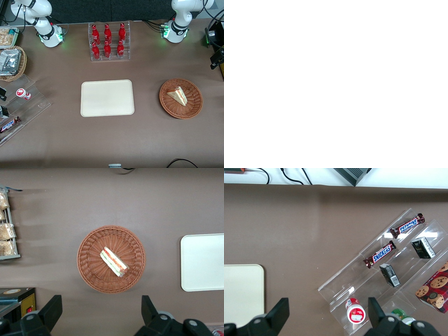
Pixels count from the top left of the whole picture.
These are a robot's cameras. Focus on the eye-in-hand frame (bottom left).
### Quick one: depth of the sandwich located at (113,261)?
approx. 54.3 cm

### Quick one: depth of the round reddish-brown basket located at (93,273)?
approx. 62.7 cm

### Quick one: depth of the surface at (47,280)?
approx. 63.7 cm

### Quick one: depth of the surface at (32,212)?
approx. 61.7 cm

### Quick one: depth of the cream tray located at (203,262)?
approx. 63.1 cm

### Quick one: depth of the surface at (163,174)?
approx. 61.0 cm

